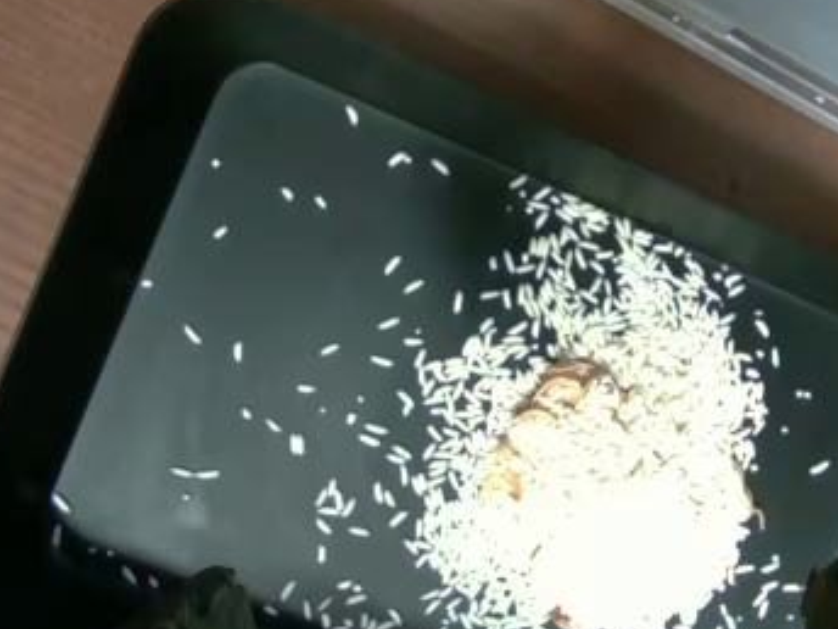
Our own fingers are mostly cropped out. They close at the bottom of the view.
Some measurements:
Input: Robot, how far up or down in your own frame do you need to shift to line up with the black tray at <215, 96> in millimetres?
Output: 30 millimetres up
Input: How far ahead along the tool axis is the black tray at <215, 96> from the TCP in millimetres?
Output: 173 millimetres
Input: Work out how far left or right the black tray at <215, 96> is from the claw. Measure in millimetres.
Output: 92 millimetres to the left
